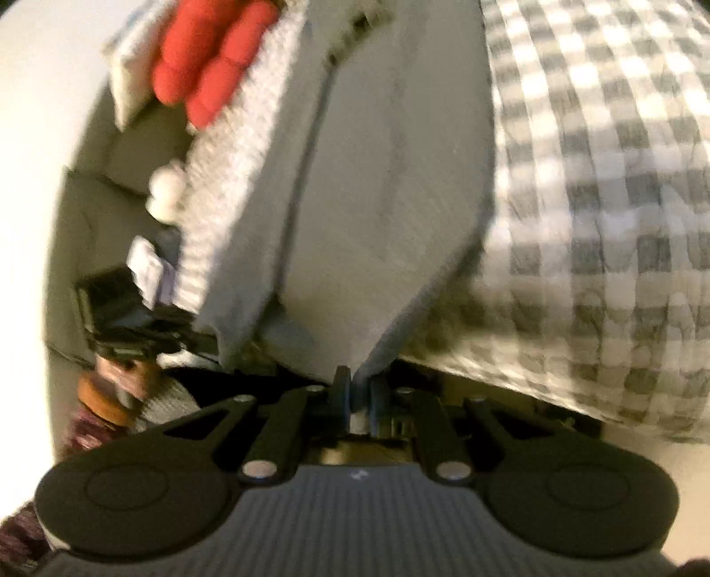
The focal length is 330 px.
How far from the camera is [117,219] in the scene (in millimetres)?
666

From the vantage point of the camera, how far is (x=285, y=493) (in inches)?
1.99

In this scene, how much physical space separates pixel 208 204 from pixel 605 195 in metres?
0.566

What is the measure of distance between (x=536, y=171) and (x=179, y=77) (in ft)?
2.108

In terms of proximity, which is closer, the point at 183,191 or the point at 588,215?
the point at 588,215

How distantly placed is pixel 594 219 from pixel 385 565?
0.477 ft

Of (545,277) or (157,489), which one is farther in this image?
(545,277)

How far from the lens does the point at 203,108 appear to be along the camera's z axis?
0.536 metres

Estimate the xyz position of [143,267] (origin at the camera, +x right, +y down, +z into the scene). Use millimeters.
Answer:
(-448, -57, 586)

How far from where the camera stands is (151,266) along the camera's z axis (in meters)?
0.577

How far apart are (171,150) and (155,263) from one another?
35.8 centimetres

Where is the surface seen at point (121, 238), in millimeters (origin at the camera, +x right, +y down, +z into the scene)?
(-599, -144, 672)

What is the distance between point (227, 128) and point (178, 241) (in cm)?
26.9

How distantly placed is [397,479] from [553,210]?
0.445 ft

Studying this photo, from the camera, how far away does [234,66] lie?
480 millimetres

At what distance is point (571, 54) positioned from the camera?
115 mm

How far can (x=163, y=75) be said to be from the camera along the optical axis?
445mm

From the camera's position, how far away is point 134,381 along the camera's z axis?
11.87 inches

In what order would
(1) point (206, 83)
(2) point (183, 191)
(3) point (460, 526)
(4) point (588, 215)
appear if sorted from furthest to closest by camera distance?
(2) point (183, 191)
(1) point (206, 83)
(4) point (588, 215)
(3) point (460, 526)

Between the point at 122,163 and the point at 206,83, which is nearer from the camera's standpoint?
the point at 206,83

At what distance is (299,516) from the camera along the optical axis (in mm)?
46

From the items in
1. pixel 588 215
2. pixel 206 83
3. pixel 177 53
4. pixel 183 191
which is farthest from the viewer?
pixel 183 191

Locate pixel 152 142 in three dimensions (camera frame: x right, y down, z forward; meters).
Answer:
(-0.543, -0.405, 0.682)
